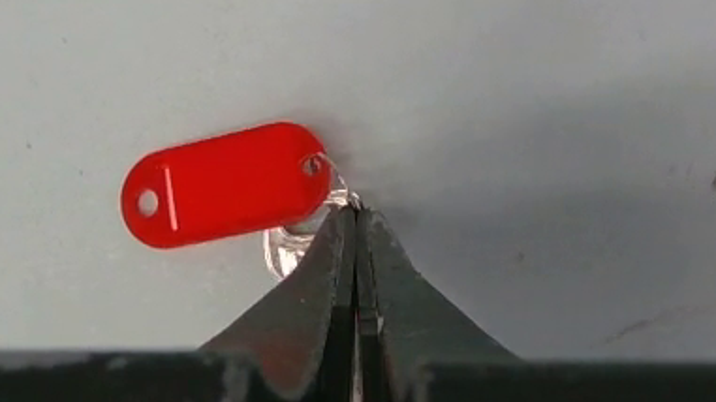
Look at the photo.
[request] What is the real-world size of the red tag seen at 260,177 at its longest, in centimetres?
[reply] 5 centimetres.
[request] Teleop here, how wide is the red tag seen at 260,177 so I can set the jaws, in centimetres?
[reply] 2 centimetres.
